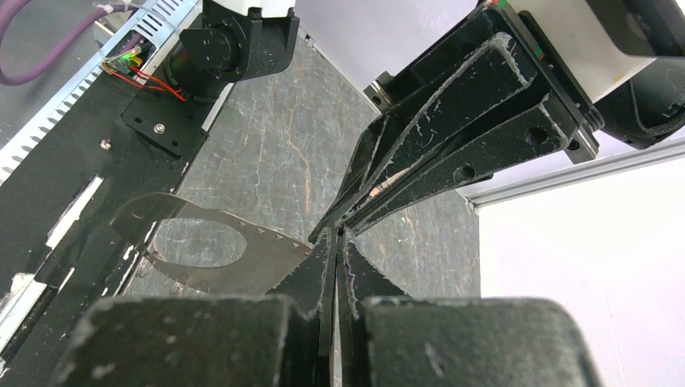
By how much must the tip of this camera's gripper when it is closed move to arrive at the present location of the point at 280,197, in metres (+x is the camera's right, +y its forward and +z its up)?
(-0.078, 0.317, 0.012)

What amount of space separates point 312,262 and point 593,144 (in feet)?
0.43

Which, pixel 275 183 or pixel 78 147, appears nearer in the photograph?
pixel 78 147

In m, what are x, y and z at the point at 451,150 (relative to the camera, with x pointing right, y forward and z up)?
(0.049, 0.152, 0.019)

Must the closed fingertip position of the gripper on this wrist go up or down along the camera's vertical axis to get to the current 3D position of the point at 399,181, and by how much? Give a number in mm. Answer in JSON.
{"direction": "up", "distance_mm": 23}

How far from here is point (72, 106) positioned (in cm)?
31.6

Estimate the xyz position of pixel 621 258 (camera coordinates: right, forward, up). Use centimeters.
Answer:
(56.1, 69.0, -12.7)

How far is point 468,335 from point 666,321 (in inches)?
32.36

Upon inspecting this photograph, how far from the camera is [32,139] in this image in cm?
29.0

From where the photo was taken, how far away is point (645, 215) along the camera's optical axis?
2.290 feet

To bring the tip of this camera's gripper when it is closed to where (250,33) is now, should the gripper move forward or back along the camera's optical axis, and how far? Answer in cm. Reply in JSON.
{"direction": "forward", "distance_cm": 14.8}

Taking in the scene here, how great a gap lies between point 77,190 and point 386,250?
440 millimetres

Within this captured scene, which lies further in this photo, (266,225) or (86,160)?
(266,225)

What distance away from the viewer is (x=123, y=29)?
0.37 metres

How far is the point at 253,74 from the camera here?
33.2 centimetres

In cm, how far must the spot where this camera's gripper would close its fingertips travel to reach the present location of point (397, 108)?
7.7

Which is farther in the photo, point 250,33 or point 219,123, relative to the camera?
point 219,123

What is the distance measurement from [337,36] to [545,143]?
0.62m

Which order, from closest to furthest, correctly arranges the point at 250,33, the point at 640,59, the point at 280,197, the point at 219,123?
the point at 640,59, the point at 250,33, the point at 219,123, the point at 280,197

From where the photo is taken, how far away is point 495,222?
92.7 centimetres

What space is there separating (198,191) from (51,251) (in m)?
0.14

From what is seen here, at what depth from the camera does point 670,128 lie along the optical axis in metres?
0.18

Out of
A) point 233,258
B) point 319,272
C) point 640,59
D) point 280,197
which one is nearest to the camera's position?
point 319,272

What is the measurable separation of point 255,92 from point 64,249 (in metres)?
0.30

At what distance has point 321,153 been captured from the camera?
549 mm

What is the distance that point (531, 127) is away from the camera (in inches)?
5.20

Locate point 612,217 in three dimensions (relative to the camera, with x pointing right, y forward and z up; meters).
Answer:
(0.580, 0.738, -0.048)
